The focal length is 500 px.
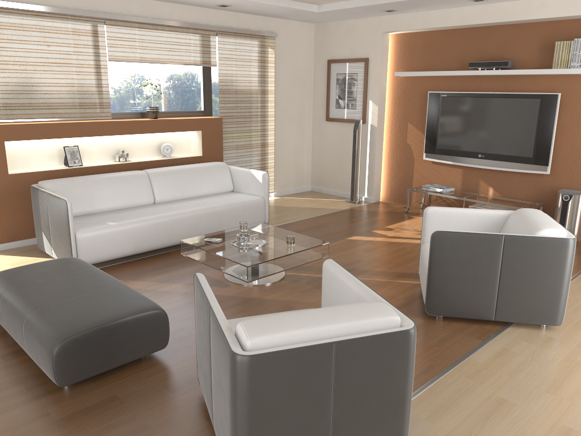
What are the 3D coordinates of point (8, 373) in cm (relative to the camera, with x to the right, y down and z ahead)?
(-158, 87, 281)

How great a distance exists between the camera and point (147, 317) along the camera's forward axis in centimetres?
285

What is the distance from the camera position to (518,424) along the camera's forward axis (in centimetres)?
243

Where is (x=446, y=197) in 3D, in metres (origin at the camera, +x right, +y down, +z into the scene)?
(2.06, -0.27, 6.66)

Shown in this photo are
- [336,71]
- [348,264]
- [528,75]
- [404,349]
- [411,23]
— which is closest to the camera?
[404,349]

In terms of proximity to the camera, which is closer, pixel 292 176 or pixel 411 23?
pixel 411 23

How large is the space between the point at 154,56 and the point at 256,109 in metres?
1.66

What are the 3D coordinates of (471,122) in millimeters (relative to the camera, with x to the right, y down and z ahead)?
(2210, -1169, 6153)

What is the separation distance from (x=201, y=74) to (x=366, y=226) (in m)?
2.90

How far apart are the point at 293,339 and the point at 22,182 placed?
416 centimetres

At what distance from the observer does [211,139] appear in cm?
644

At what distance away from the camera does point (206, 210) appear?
5117mm

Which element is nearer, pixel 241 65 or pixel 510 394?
pixel 510 394

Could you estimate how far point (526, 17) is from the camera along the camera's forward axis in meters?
5.36

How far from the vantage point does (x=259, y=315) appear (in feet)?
8.80

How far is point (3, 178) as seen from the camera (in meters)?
4.83

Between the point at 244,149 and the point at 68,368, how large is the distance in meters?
4.72

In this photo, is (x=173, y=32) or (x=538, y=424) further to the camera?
(x=173, y=32)

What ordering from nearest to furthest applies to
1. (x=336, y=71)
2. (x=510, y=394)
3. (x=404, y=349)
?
(x=404, y=349) < (x=510, y=394) < (x=336, y=71)

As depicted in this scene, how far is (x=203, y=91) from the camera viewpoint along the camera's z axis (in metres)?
6.59

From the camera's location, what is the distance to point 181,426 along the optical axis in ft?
7.84

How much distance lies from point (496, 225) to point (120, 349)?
2889 millimetres

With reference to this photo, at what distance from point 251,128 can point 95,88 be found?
87.0 inches
